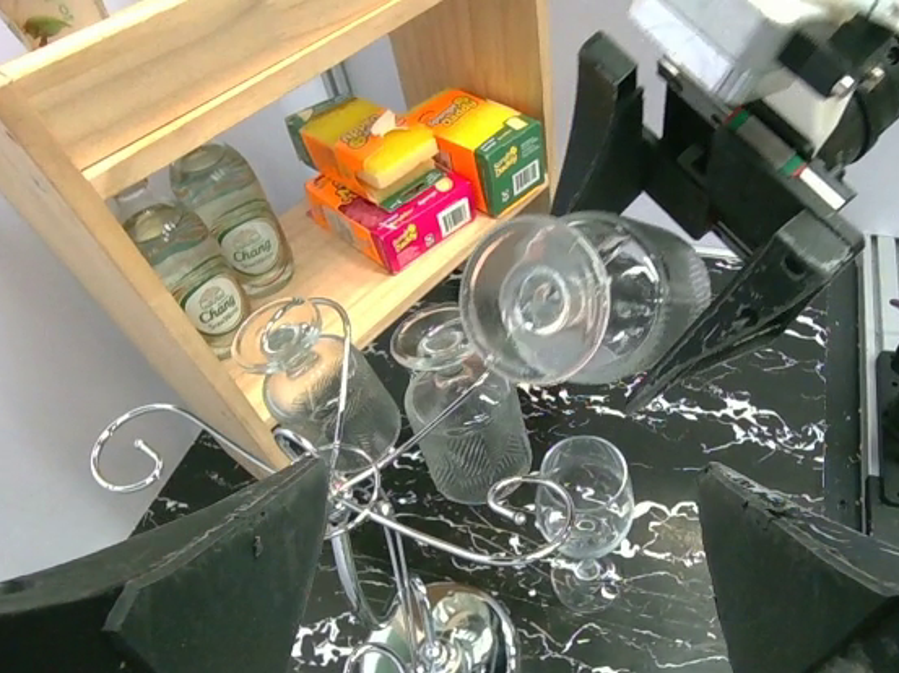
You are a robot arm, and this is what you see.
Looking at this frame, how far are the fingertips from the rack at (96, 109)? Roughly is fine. 32 cm
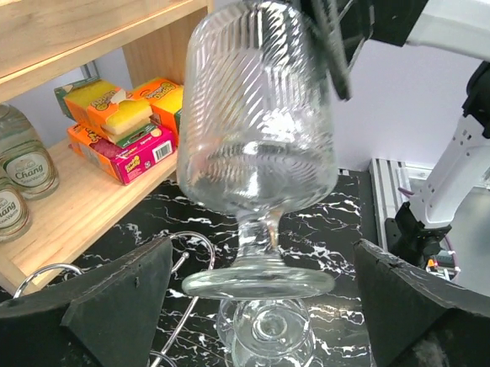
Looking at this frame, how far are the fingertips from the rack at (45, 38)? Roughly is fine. 30 cm
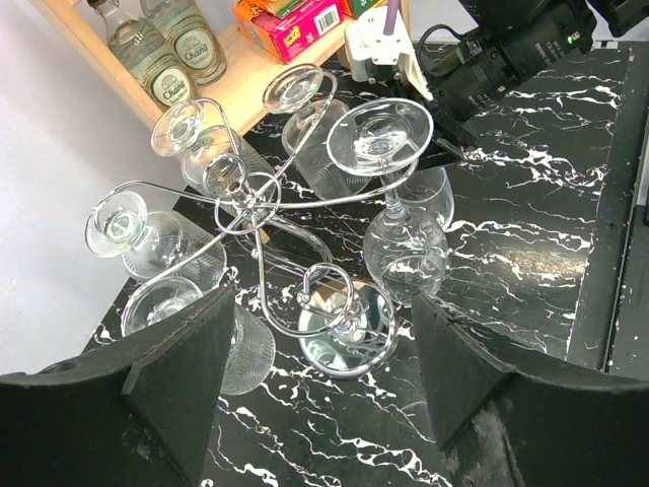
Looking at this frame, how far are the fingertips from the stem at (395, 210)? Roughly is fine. 19 cm
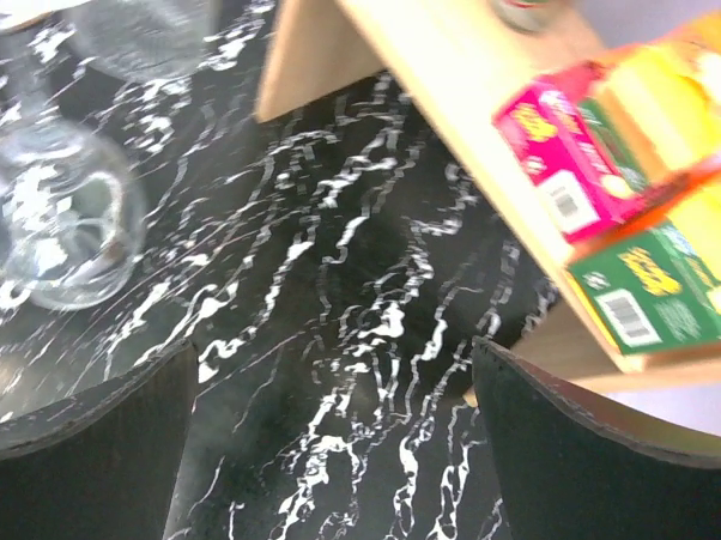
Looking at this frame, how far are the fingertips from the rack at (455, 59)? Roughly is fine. 28 cm
